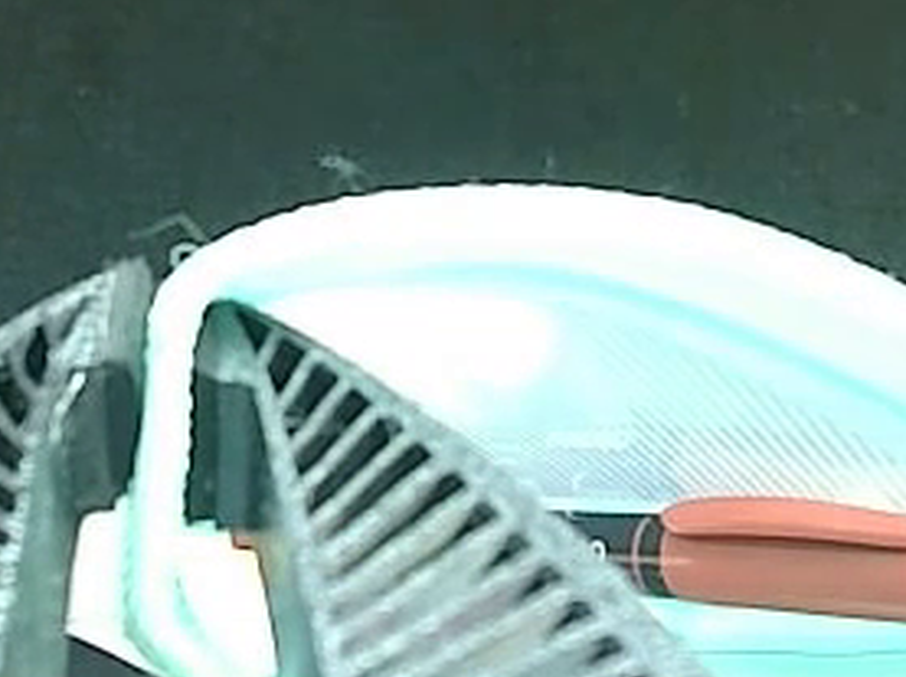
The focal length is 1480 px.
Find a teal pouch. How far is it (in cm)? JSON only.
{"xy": [793, 361], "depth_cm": 15.8}
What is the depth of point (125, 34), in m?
0.294
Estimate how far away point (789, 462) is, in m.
0.165
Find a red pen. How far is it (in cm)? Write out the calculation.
Pixel: (809, 567)
Opposite edges: (777, 611), (788, 497)
Span in the image = √((788 − 777)² + (611 − 497)²) = 115 px
Actual span ≈ 1.2 cm
Depth = focal length × actual span / span in the image = 1480 × 1.2 / 115 = 15.4 cm
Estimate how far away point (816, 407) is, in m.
0.161
